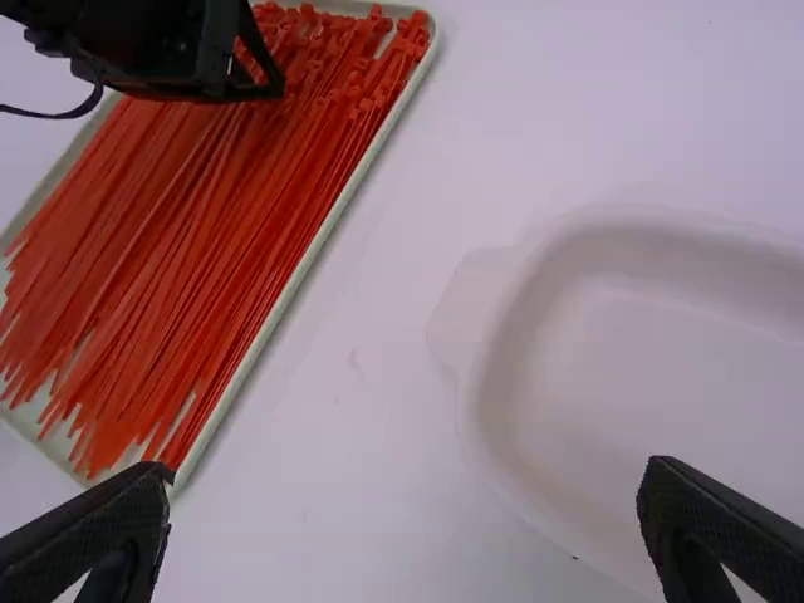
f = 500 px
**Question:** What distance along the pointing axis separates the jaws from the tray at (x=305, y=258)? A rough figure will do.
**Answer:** 20 cm.

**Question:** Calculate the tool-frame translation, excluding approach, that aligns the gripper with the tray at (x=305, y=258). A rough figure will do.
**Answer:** Left by 6 cm / down by 3 cm.

